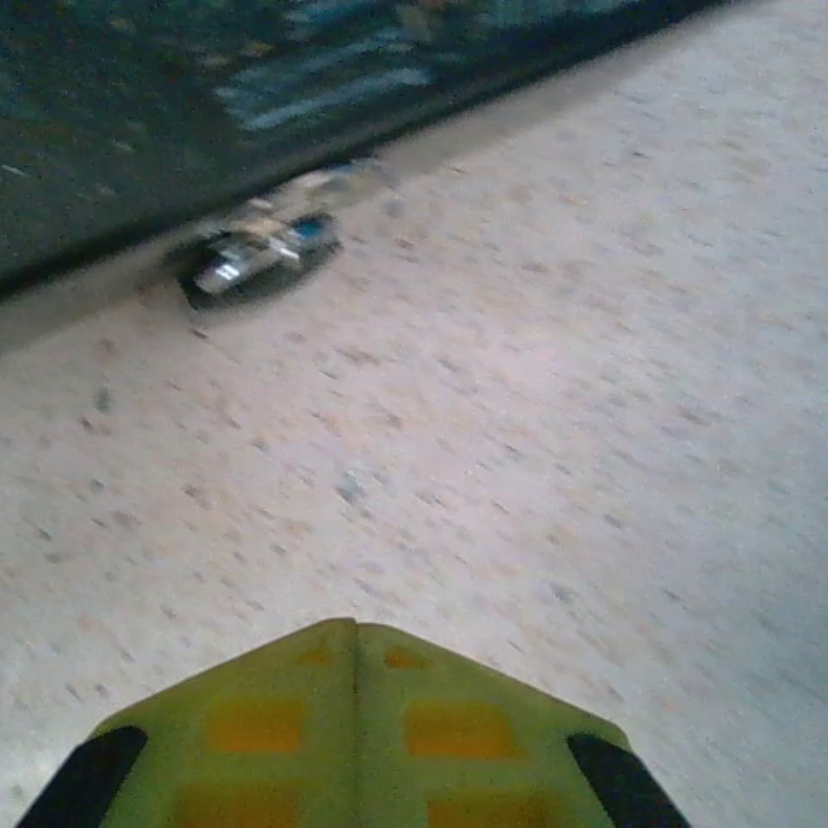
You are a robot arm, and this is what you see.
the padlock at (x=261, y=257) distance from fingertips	0.10 meters
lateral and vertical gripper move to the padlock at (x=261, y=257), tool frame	left: 0.02 meters / up: 0.03 meters
